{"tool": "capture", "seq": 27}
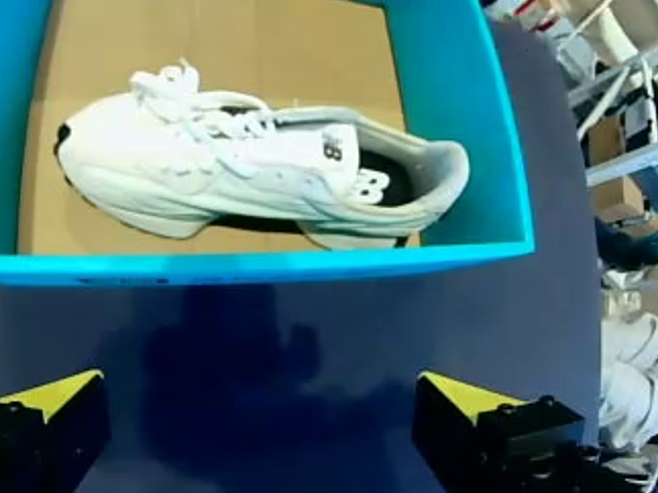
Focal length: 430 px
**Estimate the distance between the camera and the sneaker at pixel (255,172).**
around 24.8 centimeters

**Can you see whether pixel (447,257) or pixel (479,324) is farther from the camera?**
pixel (479,324)

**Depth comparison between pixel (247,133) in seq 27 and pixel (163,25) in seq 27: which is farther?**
pixel (163,25) in seq 27

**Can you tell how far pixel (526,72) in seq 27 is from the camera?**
around 51.9 centimeters

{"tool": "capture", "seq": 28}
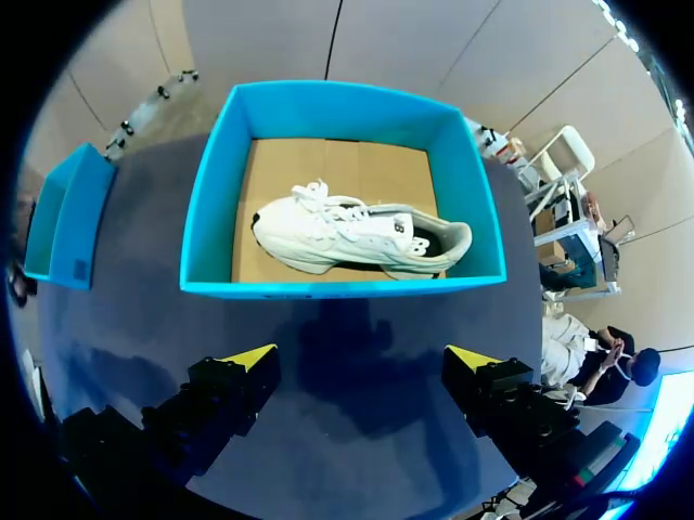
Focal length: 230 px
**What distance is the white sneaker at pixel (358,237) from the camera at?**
around 25.3 centimeters

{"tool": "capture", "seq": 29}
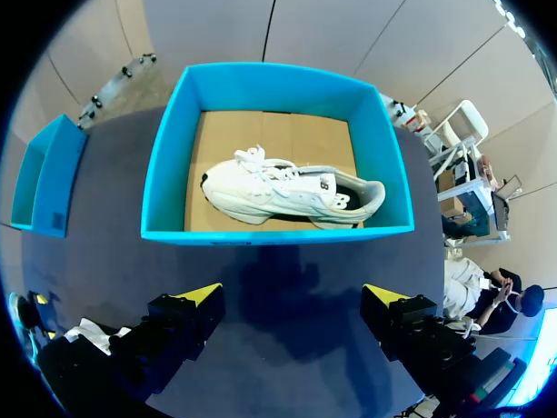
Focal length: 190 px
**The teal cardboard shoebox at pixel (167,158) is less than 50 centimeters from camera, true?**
yes

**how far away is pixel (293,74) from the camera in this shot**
around 29.4 centimeters

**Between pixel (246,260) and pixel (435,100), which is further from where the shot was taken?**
pixel (435,100)

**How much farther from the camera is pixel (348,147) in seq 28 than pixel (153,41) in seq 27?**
5.5 centimeters

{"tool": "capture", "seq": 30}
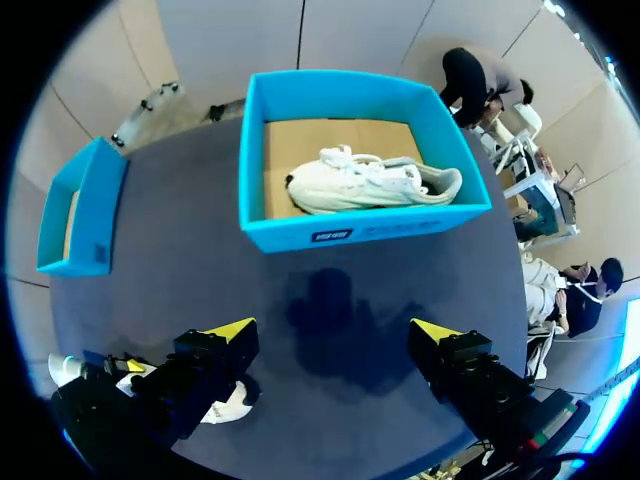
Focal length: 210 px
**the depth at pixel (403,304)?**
around 36.1 centimeters

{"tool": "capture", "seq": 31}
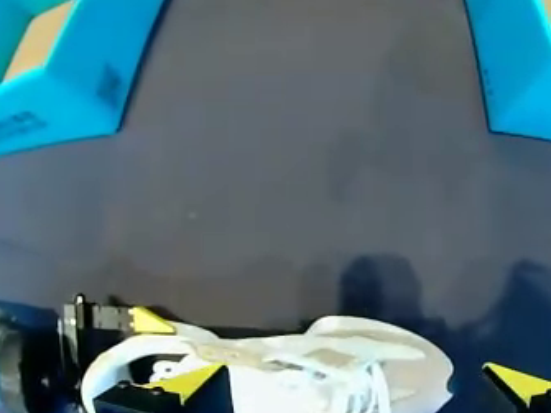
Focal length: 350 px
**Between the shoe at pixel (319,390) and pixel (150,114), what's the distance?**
around 33.1 centimeters

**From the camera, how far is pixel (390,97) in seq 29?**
around 151.6 centimeters

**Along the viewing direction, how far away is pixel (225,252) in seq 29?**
around 32.5 centimeters

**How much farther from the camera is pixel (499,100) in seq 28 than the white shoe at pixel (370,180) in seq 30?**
91.5 centimeters

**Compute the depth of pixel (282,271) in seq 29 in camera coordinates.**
around 33.2 centimeters

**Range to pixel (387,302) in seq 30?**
around 35.7 centimeters

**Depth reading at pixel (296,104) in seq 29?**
around 37.9 centimeters

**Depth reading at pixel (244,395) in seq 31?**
around 20.0 centimeters

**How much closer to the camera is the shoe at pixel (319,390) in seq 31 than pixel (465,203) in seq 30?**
14.4 centimeters

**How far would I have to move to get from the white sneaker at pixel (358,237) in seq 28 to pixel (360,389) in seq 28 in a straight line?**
around 23.5 centimeters

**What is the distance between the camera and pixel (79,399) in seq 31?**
around 24.4 centimeters

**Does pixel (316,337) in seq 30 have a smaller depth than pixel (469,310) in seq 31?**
no

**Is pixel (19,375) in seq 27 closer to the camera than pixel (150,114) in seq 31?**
yes

